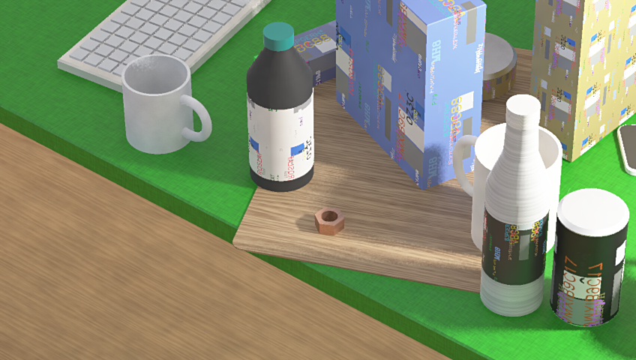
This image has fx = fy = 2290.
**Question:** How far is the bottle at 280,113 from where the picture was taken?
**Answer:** About 2.24 metres

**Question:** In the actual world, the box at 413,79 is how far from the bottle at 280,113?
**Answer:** About 0.13 metres

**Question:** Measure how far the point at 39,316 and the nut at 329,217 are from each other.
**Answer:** About 1.18 metres

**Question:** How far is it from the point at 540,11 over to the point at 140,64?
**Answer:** About 0.42 metres

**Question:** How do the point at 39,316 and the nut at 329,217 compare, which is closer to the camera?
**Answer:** The nut at 329,217

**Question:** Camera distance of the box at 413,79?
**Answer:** About 2.23 metres

